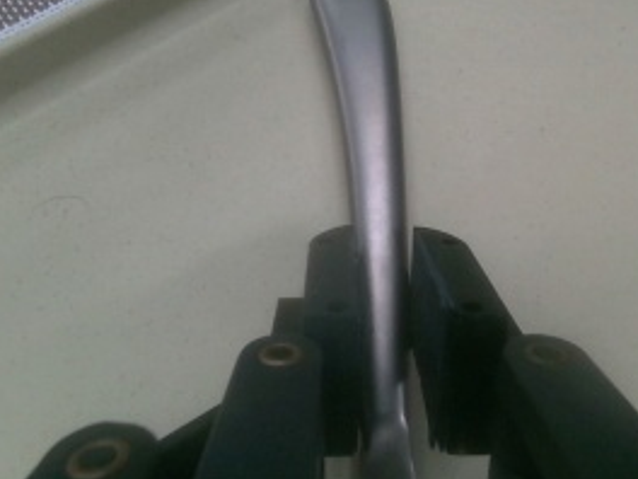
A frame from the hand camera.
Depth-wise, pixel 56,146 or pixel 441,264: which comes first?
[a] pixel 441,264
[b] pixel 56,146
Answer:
[a] pixel 441,264
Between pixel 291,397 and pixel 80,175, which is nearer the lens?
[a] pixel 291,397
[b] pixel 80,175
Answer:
[a] pixel 291,397
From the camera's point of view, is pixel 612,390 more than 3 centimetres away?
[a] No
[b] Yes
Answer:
[b] Yes
